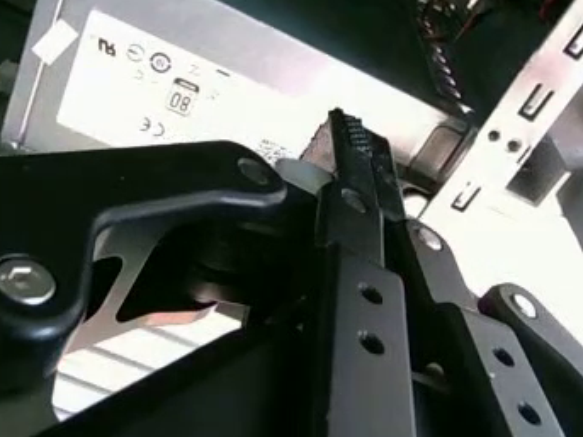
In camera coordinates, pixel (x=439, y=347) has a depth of 9.8 cm.
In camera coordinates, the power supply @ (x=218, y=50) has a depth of 20.7 cm.
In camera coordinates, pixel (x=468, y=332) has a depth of 9.5 cm.
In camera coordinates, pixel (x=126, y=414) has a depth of 6.9 cm.
